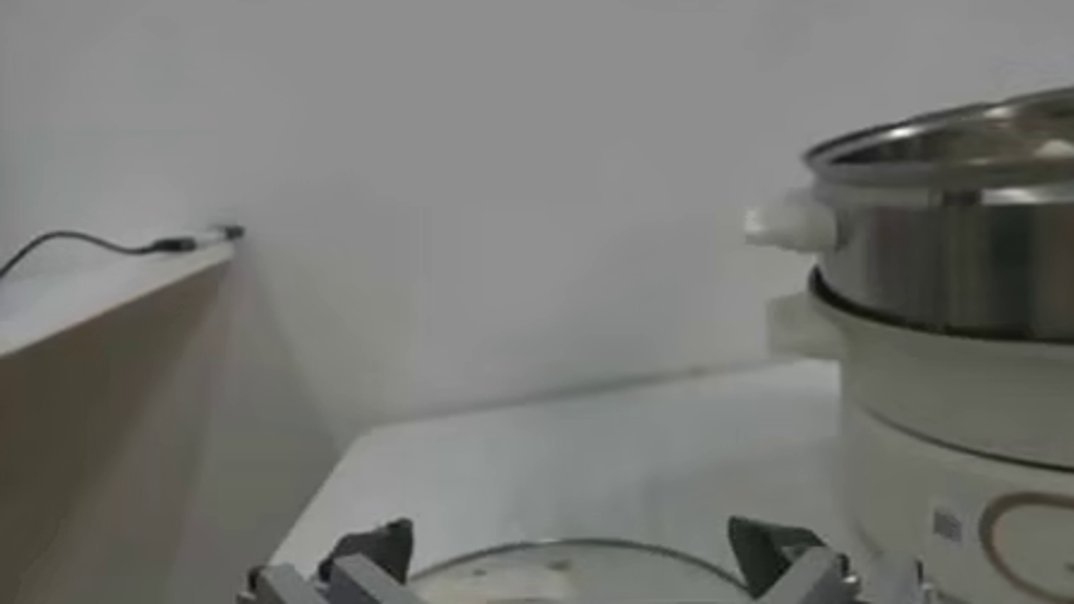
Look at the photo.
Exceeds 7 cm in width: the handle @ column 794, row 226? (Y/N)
N
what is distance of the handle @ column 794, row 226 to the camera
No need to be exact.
40 cm
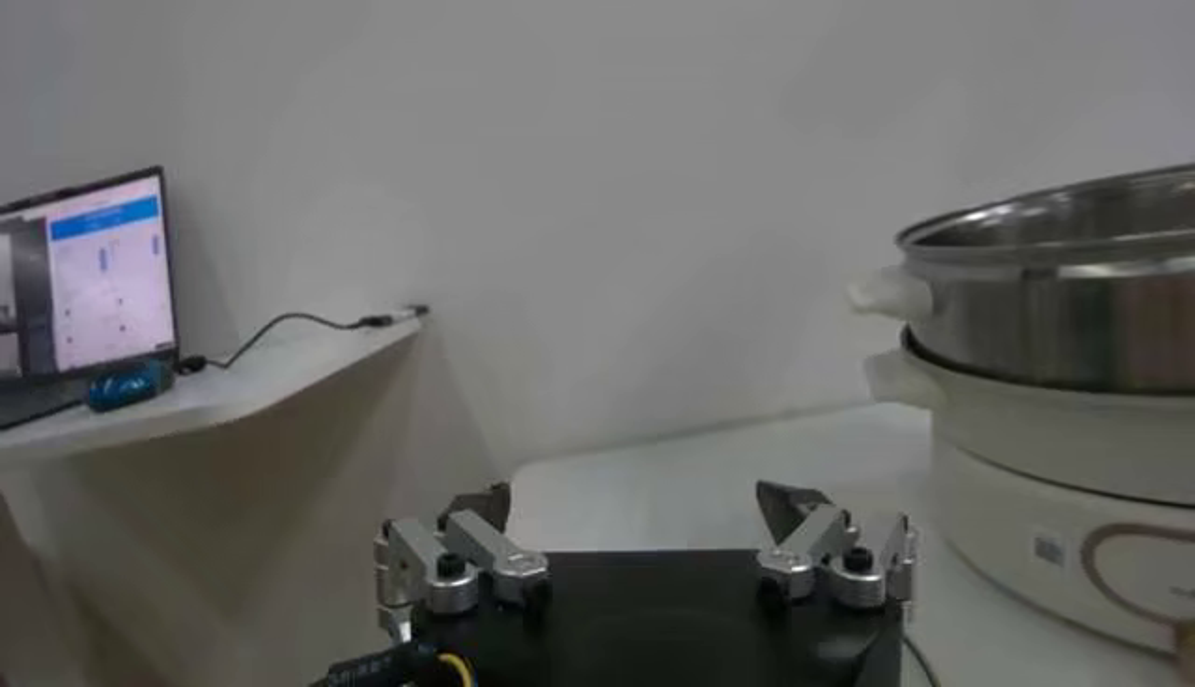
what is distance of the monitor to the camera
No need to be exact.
76 cm
